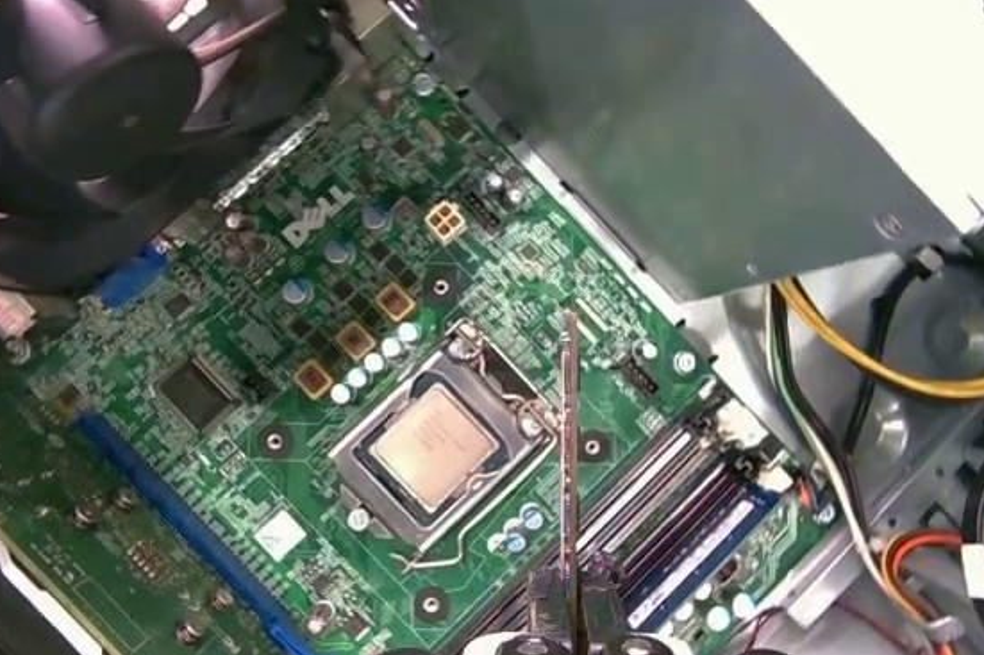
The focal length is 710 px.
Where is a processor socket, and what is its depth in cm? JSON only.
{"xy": [445, 438], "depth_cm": 23.3}
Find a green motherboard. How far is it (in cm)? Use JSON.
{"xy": [325, 322], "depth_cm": 23.9}
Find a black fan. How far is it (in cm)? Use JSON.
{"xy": [104, 120], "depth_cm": 13.5}
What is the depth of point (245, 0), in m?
0.17
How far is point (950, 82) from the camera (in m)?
0.11
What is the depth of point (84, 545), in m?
0.18
